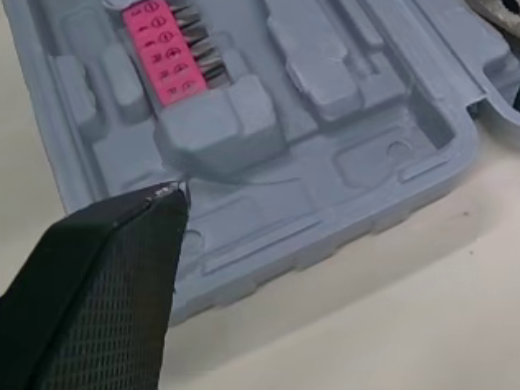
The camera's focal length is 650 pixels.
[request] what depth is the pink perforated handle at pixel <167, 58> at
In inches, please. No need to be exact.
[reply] Roughly 8 in from the viewpoint.
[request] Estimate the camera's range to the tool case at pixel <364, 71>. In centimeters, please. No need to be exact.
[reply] The depth is 22 cm.
